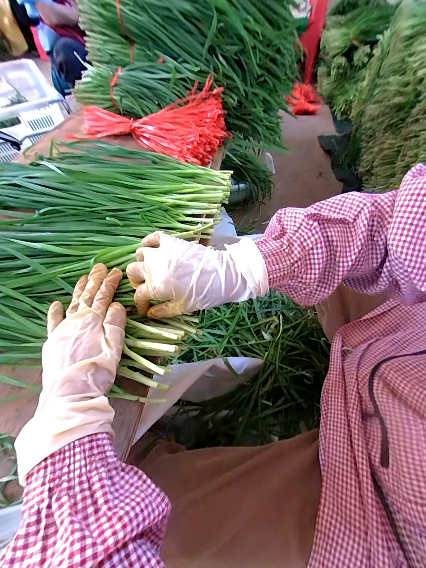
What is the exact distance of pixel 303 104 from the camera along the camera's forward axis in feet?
4.550

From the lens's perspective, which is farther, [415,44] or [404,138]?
[415,44]

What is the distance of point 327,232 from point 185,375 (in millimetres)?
263

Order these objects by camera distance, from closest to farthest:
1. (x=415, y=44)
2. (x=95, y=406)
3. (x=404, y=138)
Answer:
(x=95, y=406) → (x=404, y=138) → (x=415, y=44)

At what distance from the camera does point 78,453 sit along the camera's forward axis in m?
0.152

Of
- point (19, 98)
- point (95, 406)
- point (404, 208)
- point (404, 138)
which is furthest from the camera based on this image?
point (19, 98)

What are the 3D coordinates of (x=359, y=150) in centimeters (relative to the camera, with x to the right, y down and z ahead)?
(67.8, -62.1, 105.3)

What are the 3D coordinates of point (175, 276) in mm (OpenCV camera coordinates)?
(-36, -8, 221)

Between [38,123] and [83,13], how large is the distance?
22.27 inches

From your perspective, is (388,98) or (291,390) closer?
(291,390)

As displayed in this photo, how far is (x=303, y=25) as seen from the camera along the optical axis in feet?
4.086

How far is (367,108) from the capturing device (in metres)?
0.959

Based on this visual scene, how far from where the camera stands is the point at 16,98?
1.080 metres

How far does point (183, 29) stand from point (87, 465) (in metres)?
0.686

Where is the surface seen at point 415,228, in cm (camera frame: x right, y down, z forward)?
(19.1, -5.2, 21.3)

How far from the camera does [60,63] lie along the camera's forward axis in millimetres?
865

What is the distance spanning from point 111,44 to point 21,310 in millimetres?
621

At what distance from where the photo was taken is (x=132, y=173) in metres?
0.396

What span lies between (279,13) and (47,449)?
78.2 cm

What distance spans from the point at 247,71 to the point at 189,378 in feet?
1.948

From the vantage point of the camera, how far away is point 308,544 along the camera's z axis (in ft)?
0.761

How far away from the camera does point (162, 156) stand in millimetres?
428

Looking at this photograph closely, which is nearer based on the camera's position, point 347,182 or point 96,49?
point 96,49
